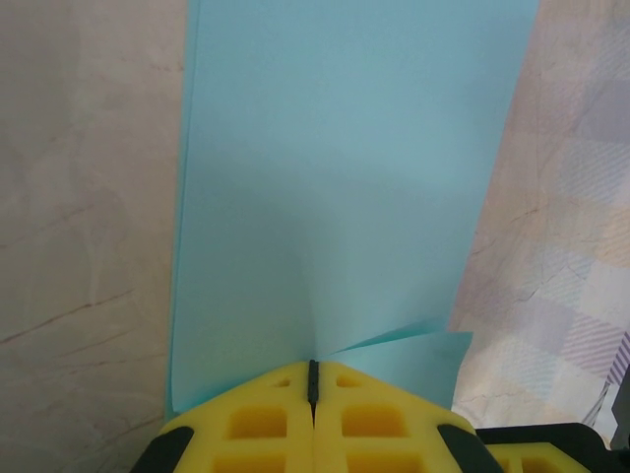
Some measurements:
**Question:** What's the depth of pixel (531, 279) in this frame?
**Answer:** 7.3 inches.

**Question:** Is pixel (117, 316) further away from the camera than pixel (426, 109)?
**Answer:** No.

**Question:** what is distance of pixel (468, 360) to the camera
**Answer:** 6.4 inches.

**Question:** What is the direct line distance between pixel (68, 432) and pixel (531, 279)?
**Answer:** 7.6 inches.

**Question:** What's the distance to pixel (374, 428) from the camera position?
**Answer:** 2.9 inches.

